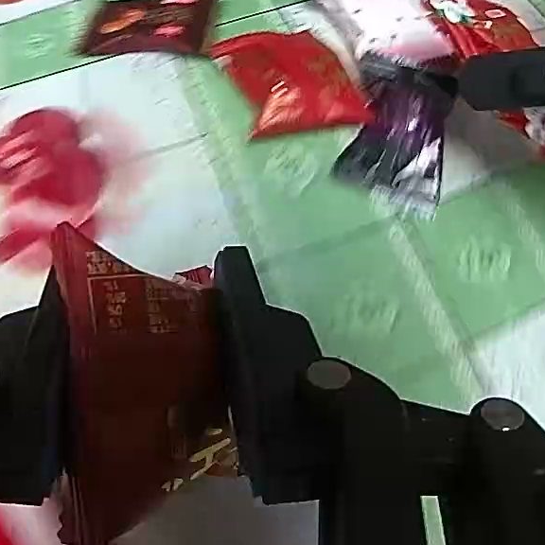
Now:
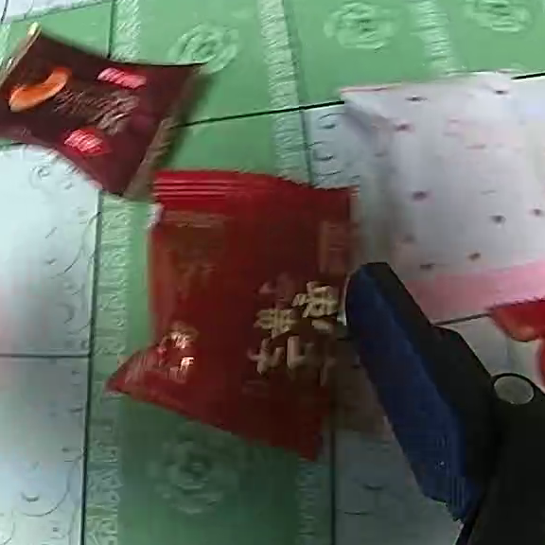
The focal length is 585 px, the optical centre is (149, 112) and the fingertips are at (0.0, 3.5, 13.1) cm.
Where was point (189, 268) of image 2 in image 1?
[266, 70]
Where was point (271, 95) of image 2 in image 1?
[258, 6]
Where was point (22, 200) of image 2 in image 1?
[127, 80]
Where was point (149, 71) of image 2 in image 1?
out of view
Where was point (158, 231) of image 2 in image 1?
[234, 63]
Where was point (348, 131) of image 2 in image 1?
[309, 12]
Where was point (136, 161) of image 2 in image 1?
[202, 36]
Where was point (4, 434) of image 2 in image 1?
[166, 193]
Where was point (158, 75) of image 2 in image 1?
out of view
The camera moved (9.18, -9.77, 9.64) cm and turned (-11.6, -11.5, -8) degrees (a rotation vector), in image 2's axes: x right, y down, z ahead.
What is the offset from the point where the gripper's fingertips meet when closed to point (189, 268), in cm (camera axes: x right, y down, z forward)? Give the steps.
Same point in image 1: (266, 70)
Lens distortion: small
Corrected for the turn = (266, 70) rotated by (11.6, 11.5, 8) degrees = (416, -32)
Parallax in y = -32 - 268 = -300 px
Pixels from centre = -32 - 112 = -144 px
Depth = (focal length * move down - pixels from centre * move ahead) / parallax = (585 * (-9.77) - (-144) * 9.64) / (-300) = (-5715.45 - (-1388.16)) / (-300) = -4327.29 / (-300) = 14.4 cm
Right of the camera = (x - centre x) * depth / focal length = (189 - 149) * 14.4 / 585 = 1.0 cm
Down from the camera = (y - centre y) * depth / focal length = (268 - 112) * 14.4 / 585 = 3.8 cm
From the fingertips = (right, down, depth) - fingertips = (1.0, 3.8, 14.4) - (0.0, 3.5, 13.1) = (1.0, 0.3, 1.3) cm
Between the fingers? maybe
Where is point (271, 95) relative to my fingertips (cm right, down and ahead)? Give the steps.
Same point in image 1: (258, 6)
Lens distortion: small
Corrected for the turn = (258, 6) rotated by (11.6, 11.5, 8) degrees = (422, -107)
Parallax in y = -107 - 95 = -202 px
Pixels from centre = -107 - 112 = -219 px
Depth = (focal length * move down - pixels from centre * move ahead) / parallax = (585 * (-9.77) - (-219) * 9.64) / (-202) = (-5715.45 - (-2111.16)) / (-202) = -3604.29 / (-202) = 17.8 cm
Right of the camera = (x - centre x) * depth / focal length = (271 - 149) * 17.8 / 585 = 3.7 cm
Down from the camera = (y - centre y) * depth / focal length = (95 - 112) * 17.8 / 585 = -0.5 cm
From the fingertips = (right, down, depth) - fingertips = (3.7, -0.5, 17.8) - (0.0, 3.5, 13.1) = (3.7, -4.0, 4.7) cm
Between the fingers? no
